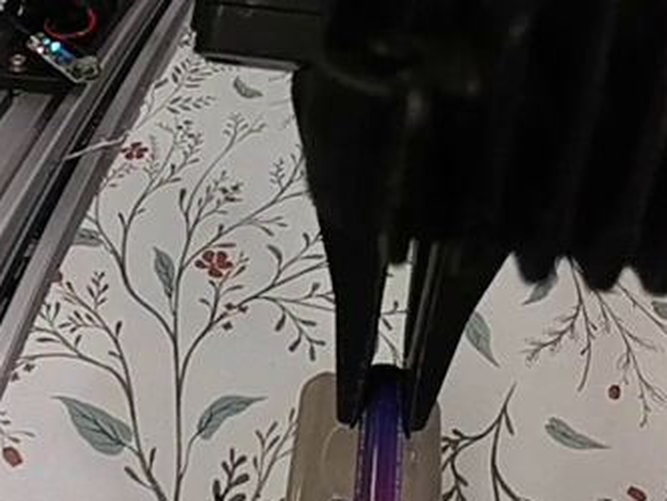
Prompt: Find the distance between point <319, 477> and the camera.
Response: 20.2 cm

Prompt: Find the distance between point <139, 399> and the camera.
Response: 23.7 cm

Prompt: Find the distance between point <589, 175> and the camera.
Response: 4.3 cm

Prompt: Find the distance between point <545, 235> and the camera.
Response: 4.5 cm

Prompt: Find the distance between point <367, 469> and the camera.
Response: 13.6 cm

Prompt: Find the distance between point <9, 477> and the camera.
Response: 20.5 cm

